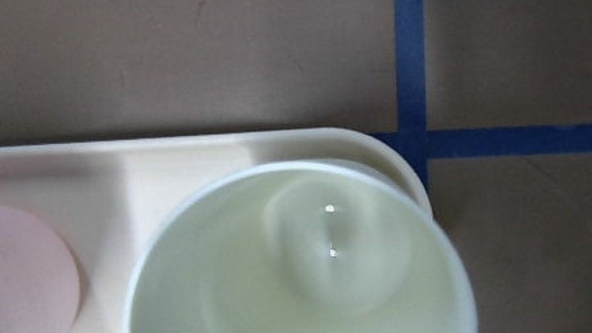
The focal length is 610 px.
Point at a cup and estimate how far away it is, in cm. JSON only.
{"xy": [315, 254], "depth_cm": 21.4}
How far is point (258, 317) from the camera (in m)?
0.198
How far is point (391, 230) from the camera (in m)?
0.211
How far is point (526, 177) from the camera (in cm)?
21.2
